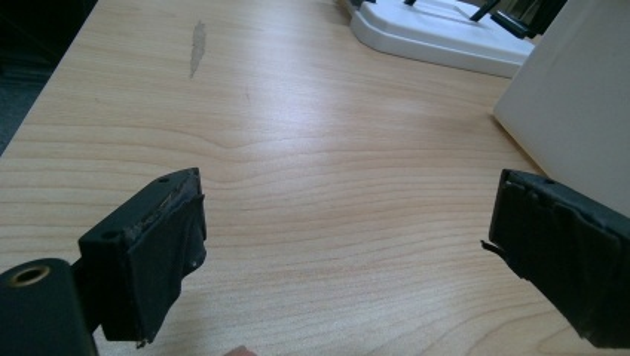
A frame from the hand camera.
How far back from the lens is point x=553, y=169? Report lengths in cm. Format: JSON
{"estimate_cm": 22.8}
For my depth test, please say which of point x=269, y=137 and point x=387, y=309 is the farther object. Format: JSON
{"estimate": "point x=269, y=137"}
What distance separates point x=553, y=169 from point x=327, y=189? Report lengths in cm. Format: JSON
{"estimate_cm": 17.5}
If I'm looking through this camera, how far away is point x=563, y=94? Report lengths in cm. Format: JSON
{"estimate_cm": 22.3}
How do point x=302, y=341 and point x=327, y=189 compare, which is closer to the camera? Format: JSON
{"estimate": "point x=302, y=341"}
